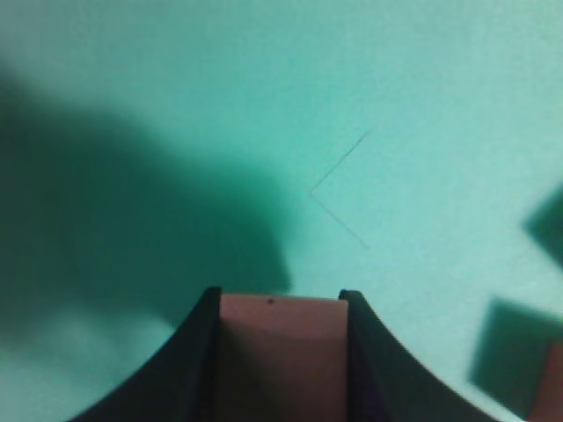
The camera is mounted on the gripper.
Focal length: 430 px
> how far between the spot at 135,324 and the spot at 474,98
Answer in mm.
142 mm.
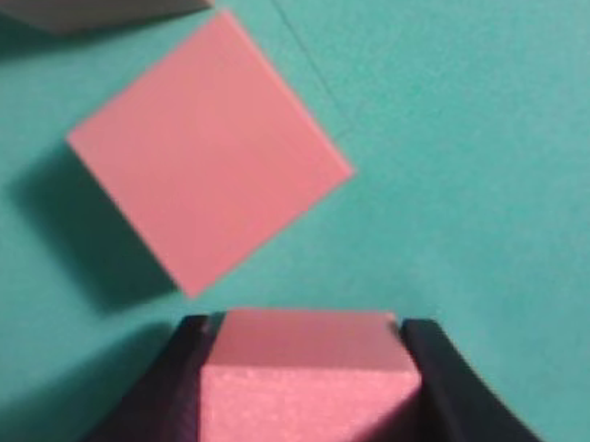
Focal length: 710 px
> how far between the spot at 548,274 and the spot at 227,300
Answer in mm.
58 mm.
